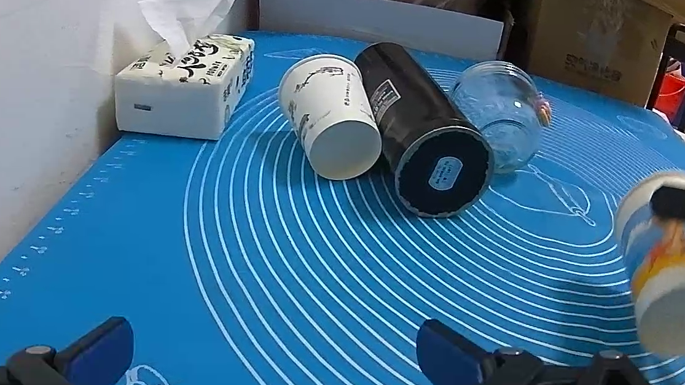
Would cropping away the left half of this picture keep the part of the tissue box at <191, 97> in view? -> No
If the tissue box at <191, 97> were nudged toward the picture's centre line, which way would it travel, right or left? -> Right
